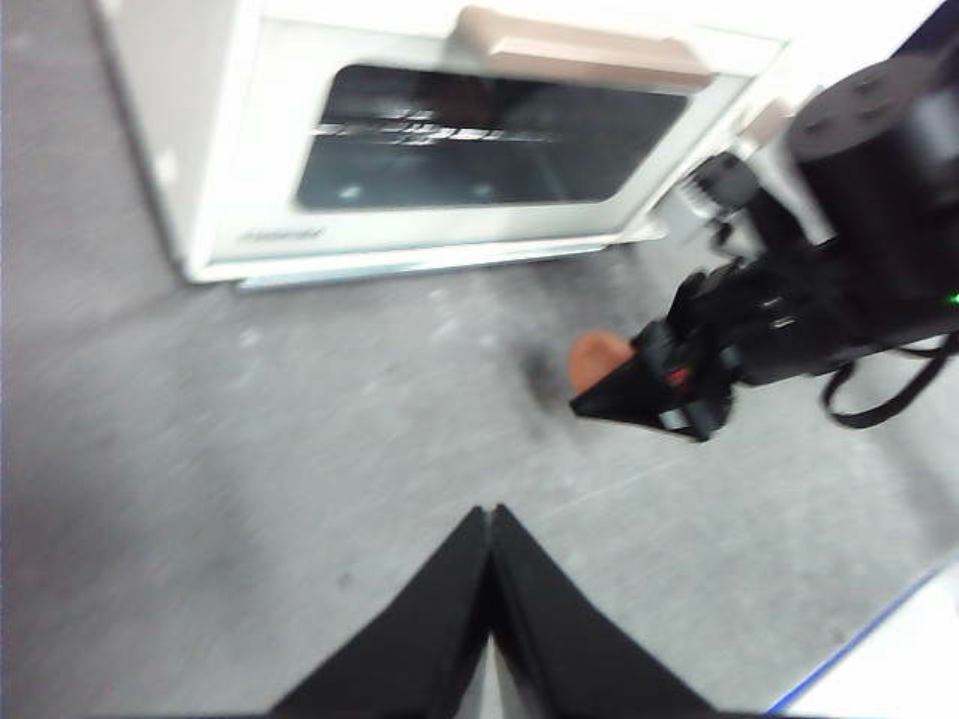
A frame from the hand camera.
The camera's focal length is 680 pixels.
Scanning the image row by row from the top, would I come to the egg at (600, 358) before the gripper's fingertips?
yes
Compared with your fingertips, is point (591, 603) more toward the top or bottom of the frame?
bottom
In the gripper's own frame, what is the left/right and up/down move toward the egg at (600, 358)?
right: 65 millimeters / down: 71 millimeters
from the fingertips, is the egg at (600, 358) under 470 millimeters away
yes
